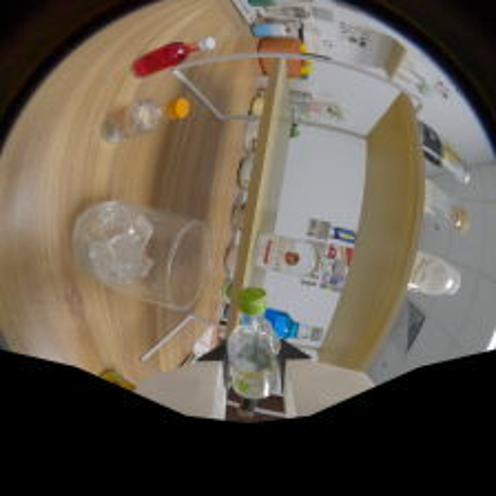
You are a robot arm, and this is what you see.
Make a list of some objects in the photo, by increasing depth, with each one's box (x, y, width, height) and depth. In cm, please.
1. clear ice cube: [140, 257, 15, 20], 10.1 cm
2. clear ice cube: [108, 232, 36, 43], 10.4 cm
3. clear ice cube: [131, 215, 22, 31], 10.7 cm
4. clear ice cube: [89, 241, 22, 40], 10.7 cm
5. clear bottle with orange cap: [102, 97, 86, 45], 11.0 cm
6. clear ice cube: [93, 206, 44, 33], 11.1 cm
7. white labeled bottle: [252, 232, 71, 45], 18.4 cm

